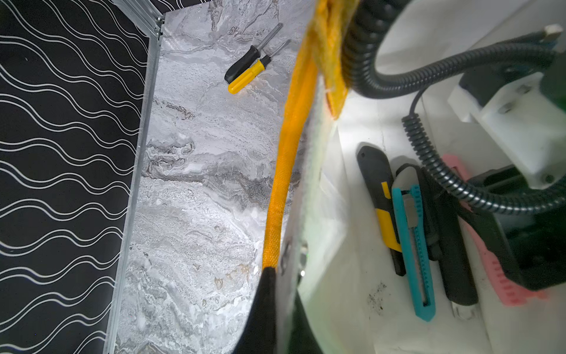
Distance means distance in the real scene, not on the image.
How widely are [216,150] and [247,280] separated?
20.3 cm

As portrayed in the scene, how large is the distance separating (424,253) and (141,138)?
0.520 m

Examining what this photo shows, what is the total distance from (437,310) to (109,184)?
0.537 m

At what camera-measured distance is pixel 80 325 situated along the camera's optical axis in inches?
12.50

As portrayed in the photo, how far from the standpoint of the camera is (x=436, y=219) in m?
0.230

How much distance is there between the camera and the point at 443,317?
0.227 meters

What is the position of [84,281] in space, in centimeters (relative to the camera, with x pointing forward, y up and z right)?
(32.7, -17.5, -32.2)

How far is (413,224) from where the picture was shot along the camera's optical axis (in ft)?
0.746

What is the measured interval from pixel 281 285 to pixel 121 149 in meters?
0.460

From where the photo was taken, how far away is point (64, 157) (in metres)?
0.320

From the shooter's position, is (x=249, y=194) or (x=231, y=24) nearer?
(x=249, y=194)

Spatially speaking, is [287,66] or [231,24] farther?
[231,24]

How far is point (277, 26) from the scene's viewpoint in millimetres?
371

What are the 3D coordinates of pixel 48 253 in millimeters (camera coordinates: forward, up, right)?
(296, -120, -344)

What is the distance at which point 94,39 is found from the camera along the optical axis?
37.9 centimetres

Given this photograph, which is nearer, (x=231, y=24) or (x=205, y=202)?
(x=205, y=202)

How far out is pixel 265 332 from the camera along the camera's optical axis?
61 millimetres
